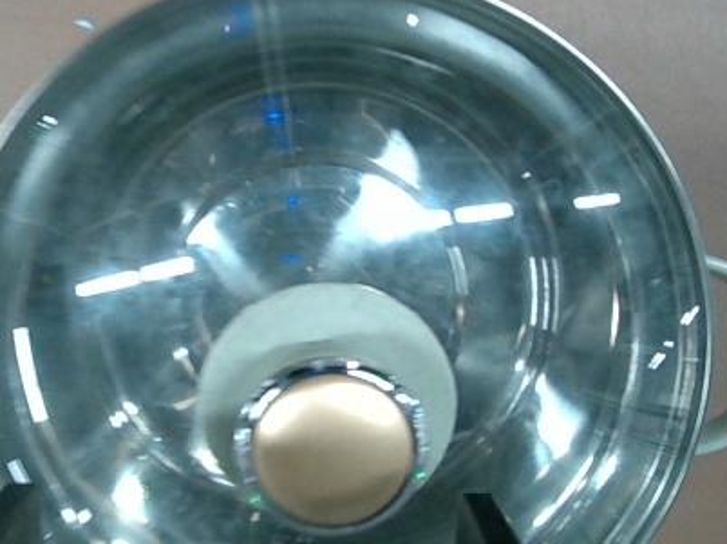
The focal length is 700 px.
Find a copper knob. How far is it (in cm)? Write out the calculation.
Pixel: (335, 447)
Edges: (252, 450), (415, 450)
Span in pixels = 415 - 252 = 163 px
Real span ≈ 3.5 cm
Depth = focal length * real span / span in pixels = 700 * 3.5 / 163 = 15.0 cm
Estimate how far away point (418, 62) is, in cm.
20.2
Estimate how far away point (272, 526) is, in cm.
21.9
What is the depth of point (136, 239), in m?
0.23
